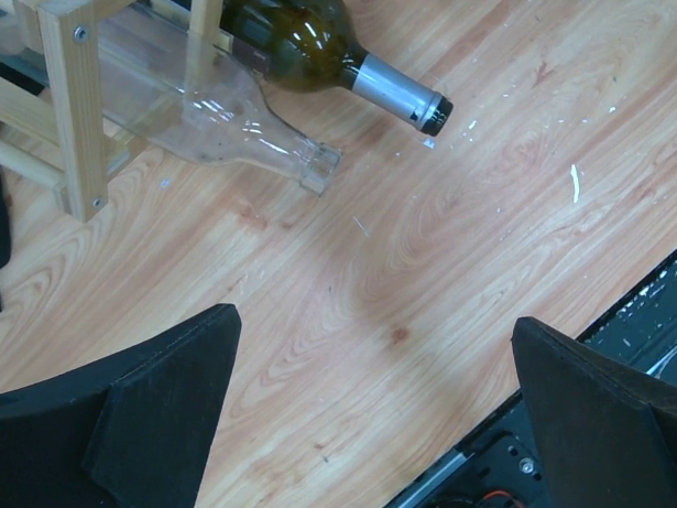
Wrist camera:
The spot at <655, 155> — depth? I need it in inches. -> 15.9 inches
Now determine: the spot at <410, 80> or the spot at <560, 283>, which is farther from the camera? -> the spot at <560, 283>
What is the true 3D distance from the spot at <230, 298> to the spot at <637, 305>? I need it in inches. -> 14.8 inches
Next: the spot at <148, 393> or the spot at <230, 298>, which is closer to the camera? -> the spot at <148, 393>
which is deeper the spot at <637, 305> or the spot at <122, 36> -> the spot at <637, 305>
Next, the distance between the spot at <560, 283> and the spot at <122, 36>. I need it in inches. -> 15.1 inches
